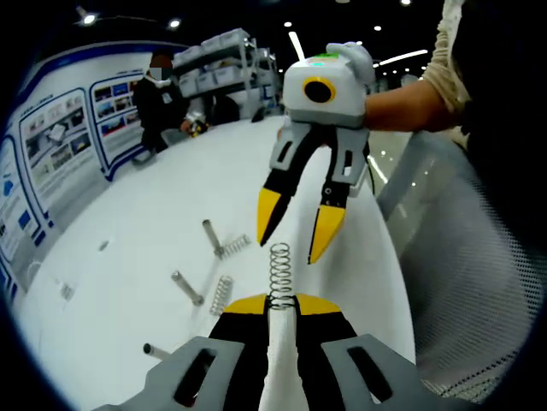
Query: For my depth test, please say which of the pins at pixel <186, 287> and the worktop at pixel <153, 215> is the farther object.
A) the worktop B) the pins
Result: A
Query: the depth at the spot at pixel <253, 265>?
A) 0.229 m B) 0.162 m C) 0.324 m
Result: A
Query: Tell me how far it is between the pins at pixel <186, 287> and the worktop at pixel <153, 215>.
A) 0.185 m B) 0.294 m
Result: B
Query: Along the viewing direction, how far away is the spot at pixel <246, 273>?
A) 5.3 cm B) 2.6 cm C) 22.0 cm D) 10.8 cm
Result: C
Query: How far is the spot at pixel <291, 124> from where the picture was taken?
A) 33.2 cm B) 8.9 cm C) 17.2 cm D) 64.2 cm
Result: C
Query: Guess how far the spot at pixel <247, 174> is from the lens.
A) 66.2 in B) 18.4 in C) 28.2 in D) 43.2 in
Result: B
